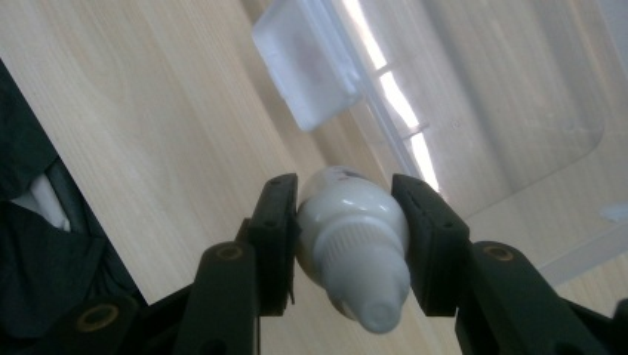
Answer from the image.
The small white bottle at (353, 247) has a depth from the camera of 7.1 cm.
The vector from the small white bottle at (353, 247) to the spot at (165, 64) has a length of 23.2 cm.
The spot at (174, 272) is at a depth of 25.9 cm.
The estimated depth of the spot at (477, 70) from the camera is 24.7 cm.
